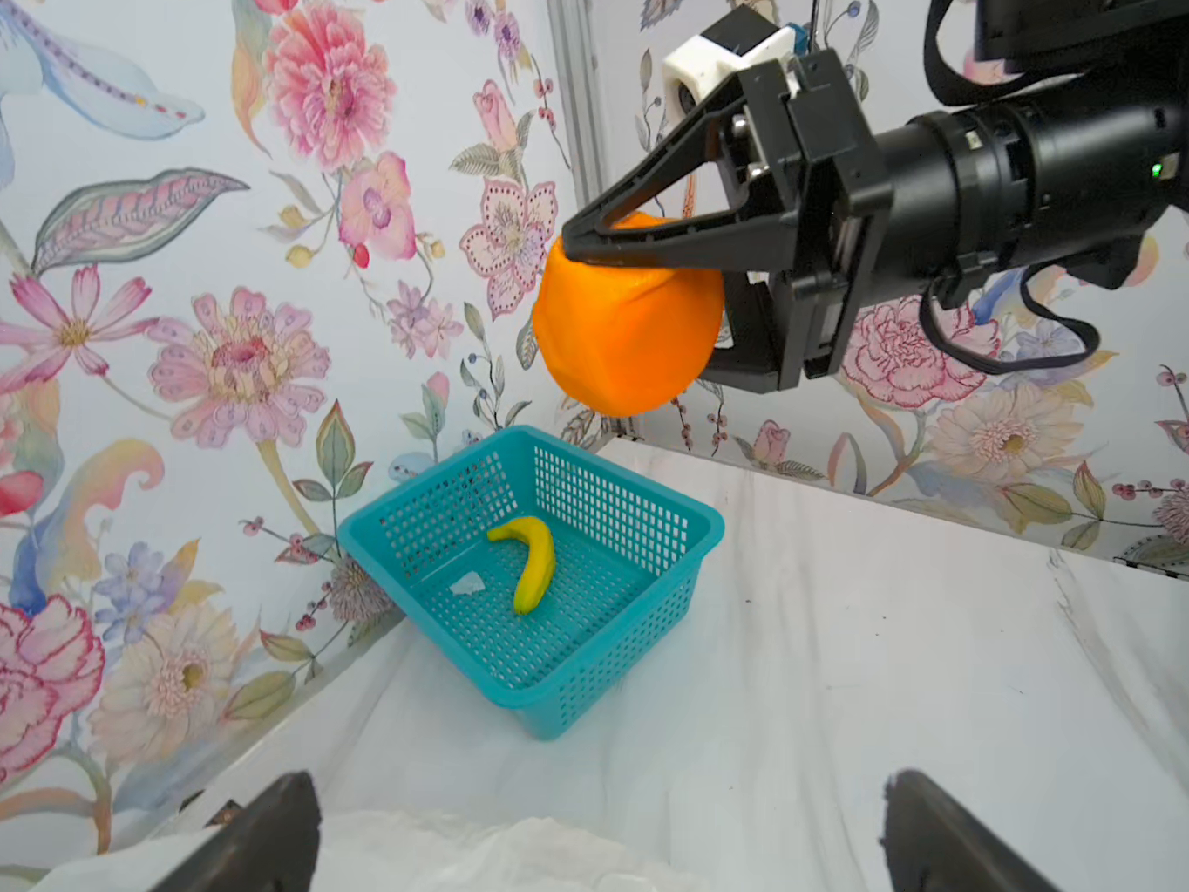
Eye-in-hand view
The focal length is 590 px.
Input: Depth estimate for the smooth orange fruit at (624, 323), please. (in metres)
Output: About 0.210 m.
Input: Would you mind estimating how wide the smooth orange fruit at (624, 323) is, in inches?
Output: About 2.7 in.
